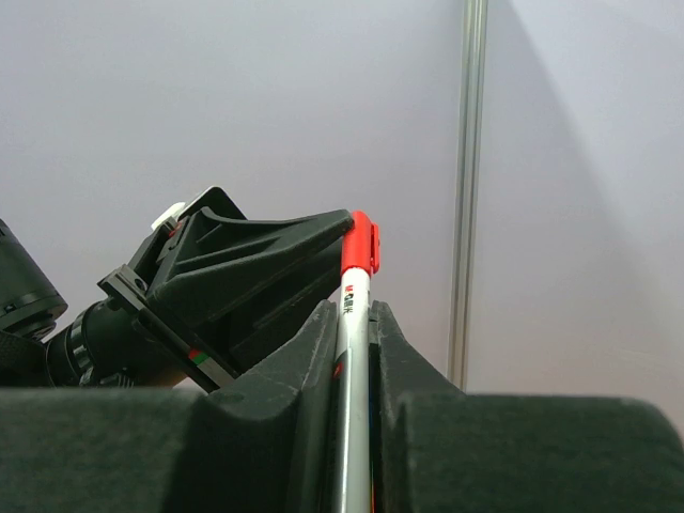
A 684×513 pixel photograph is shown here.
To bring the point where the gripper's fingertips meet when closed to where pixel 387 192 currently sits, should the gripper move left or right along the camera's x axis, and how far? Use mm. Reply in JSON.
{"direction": "right", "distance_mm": 78}

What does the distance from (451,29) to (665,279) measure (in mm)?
554

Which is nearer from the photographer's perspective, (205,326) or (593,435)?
(593,435)

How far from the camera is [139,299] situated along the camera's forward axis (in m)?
0.191

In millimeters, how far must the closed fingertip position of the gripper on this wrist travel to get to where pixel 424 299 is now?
770

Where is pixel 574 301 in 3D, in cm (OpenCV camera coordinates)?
(38.8, 7.6, 73.8)

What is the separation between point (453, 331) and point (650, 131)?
0.511 metres

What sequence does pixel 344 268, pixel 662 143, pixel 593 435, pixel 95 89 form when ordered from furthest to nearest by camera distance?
1. pixel 95 89
2. pixel 662 143
3. pixel 344 268
4. pixel 593 435

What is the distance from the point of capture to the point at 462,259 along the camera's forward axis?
912mm

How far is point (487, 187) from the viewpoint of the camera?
0.862 metres

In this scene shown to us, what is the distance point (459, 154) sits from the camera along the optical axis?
0.875 m

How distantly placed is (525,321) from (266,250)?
74.0cm

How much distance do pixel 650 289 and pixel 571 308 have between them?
0.431ft

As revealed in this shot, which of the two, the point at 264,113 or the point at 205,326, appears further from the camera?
the point at 264,113

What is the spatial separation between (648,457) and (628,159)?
746mm

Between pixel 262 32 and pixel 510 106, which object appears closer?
pixel 262 32

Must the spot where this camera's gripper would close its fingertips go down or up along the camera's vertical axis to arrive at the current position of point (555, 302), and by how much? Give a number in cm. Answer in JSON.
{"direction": "down", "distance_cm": 6.2}

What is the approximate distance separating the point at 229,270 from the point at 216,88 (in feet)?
1.978

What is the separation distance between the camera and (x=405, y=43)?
78.3 cm

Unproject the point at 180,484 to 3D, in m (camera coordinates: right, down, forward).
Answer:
(-0.013, 0.019, 0.039)

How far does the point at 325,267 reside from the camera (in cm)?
19.6

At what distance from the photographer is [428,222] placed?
2.856 feet

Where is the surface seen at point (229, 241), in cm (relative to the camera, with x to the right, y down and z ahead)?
(-5.5, -0.8, 23.1)

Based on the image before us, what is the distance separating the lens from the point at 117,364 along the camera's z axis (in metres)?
0.218

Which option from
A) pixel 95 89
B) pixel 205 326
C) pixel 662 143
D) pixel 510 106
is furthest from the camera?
pixel 510 106

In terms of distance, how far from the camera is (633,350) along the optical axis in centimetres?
66.6

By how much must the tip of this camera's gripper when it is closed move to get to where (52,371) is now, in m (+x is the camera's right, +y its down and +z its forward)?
(-0.141, 0.036, 0.077)
